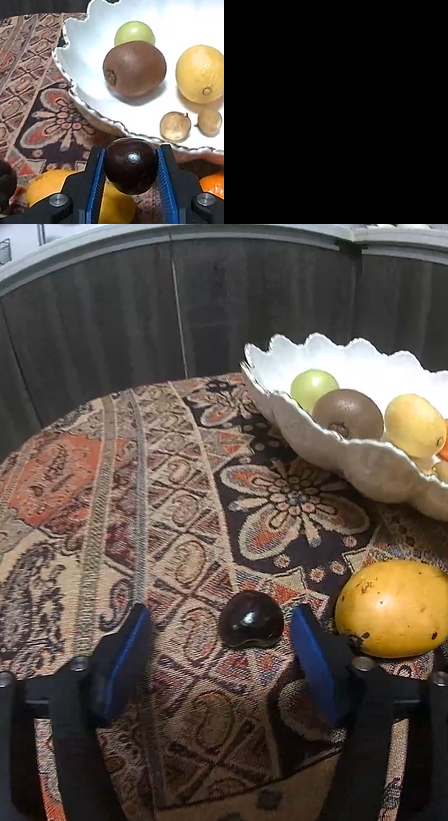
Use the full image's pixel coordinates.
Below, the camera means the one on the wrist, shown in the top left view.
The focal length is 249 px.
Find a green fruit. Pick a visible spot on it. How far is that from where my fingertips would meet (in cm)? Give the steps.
Where the fingertips would meet: pixel (132, 155), depth ≈ 12.9 cm
Green fruit: pixel (134, 33), depth ≈ 27.3 cm
Ahead = object depth - fingertip depth = 27.3 - 12.9 = 14.4 cm
Right of the fingertips ≈ 0.3 cm
Down from the fingertips ≈ -9.6 cm
Straight-line distance = √(ahead² + right² + down²) = √(14.4² + 0.3² + (-9.6)²) = 17.3 cm
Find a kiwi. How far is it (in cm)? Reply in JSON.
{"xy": [134, 68], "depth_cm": 22.6}
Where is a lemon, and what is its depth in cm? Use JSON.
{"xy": [201, 72], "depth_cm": 21.2}
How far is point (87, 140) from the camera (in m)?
0.221
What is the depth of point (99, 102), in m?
0.229
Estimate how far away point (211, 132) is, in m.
0.207
